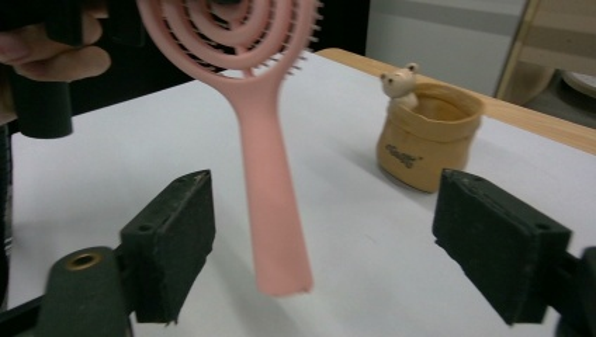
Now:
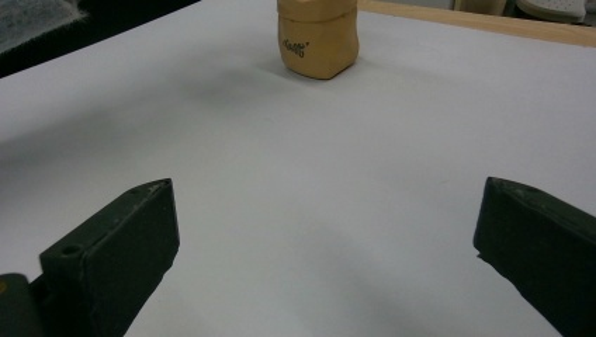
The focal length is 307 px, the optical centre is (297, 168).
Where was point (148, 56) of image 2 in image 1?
[223, 118]
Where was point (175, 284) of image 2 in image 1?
out of view
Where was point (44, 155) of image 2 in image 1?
[120, 233]
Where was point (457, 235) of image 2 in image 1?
out of view
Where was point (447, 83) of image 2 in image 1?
[578, 228]
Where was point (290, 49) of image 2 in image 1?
[394, 156]
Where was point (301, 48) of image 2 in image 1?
[411, 160]
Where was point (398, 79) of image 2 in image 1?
hidden
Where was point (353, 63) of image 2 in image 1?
hidden
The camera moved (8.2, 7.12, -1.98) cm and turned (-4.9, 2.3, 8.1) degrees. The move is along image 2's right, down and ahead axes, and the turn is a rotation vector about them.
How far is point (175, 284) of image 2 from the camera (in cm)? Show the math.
In image 1: out of view, so can't triangulate
Depth by eye ≈ 17.3 cm
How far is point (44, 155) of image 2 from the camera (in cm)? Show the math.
In image 1: (120, 233)
Lens distortion: small
Corrected for the turn = (120, 233) rotated by (4.9, -2.3, -8.1) degrees = (116, 232)
Parallax in y = 232 - 155 = 77 px
Pixels from centre = 232 - 168 = 64 px
Depth = (focal length * move down - pixels from centre * move ahead) / parallax = (307 * 7.12 - 64 * (-1.98)) / 77 = (2185.84 - (-126.72)) / 77 = 2312.56 / 77 = 30.0 cm
